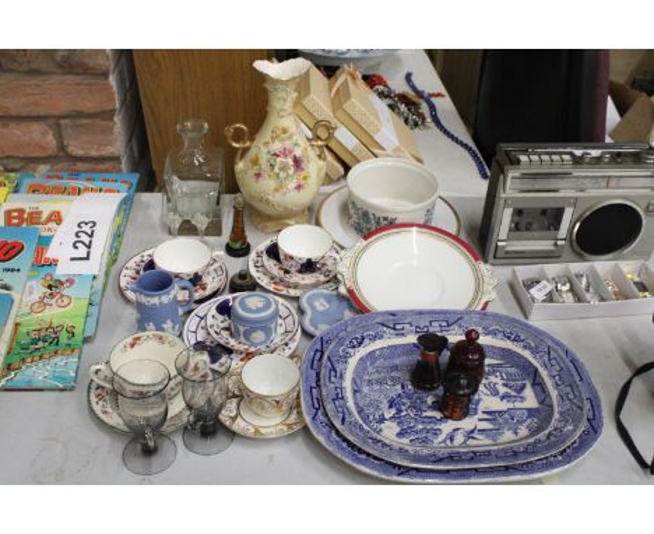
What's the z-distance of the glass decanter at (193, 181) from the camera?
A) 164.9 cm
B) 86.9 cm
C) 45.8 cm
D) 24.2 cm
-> A
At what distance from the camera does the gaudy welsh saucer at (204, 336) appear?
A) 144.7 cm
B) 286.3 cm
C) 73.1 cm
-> A
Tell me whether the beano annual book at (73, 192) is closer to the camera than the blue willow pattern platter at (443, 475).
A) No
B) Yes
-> A
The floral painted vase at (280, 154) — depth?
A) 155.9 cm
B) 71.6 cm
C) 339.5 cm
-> A
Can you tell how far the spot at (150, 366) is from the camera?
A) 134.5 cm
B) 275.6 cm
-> A
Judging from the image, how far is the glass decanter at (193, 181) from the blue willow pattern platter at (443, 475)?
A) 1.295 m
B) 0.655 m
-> B
